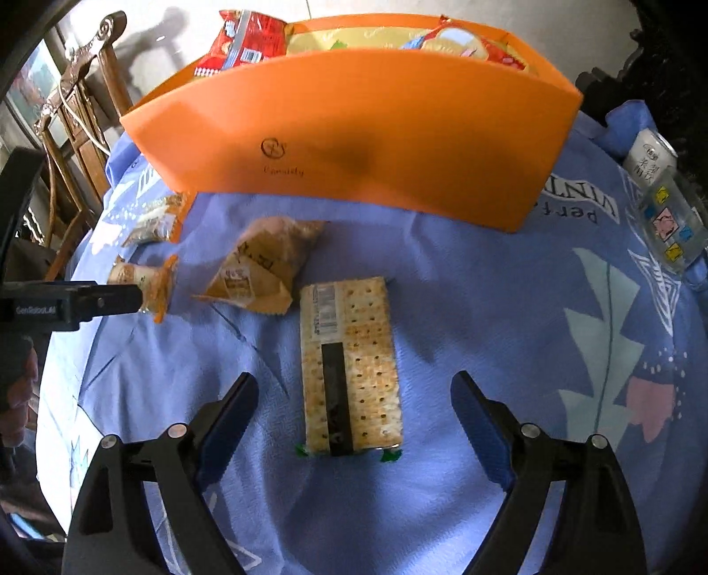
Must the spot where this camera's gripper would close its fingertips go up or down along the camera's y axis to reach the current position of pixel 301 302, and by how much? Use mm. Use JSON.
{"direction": "up", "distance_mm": 35}

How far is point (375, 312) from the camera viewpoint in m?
0.140

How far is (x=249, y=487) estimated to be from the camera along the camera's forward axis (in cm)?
12.3

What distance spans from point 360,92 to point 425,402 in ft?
0.539

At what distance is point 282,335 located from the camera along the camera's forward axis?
6.27 inches

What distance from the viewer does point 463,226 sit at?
17.6 centimetres

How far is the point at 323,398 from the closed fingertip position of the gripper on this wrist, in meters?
0.020

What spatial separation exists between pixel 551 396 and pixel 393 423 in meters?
0.096

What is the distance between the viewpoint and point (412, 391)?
5.42 inches

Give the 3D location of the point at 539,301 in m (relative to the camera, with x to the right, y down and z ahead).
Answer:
(0.116, 0.001, 0.144)

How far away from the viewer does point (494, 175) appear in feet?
0.430

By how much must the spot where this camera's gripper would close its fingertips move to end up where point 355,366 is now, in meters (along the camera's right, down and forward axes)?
(-0.001, -0.005, 0.001)

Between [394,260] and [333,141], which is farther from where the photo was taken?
[394,260]

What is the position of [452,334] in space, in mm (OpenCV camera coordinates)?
(55, 19, 147)

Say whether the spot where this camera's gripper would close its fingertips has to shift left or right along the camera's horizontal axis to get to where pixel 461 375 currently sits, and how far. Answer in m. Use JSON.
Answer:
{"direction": "right", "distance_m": 0.041}

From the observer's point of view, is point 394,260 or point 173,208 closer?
point 394,260

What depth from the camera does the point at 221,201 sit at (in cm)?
21.8

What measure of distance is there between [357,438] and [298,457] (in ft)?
0.133

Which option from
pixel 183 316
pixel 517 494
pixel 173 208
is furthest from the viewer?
pixel 173 208

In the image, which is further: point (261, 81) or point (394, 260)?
point (394, 260)

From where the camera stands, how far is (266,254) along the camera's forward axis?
145mm

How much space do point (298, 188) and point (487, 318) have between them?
0.163 meters

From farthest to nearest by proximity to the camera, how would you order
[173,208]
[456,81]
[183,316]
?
[173,208] → [183,316] → [456,81]

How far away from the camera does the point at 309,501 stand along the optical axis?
4.63 inches

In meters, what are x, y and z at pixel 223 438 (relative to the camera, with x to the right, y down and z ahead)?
(-0.043, 0.045, 0.073)

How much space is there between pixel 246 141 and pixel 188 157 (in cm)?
7.1

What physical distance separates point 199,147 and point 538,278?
0.872ft
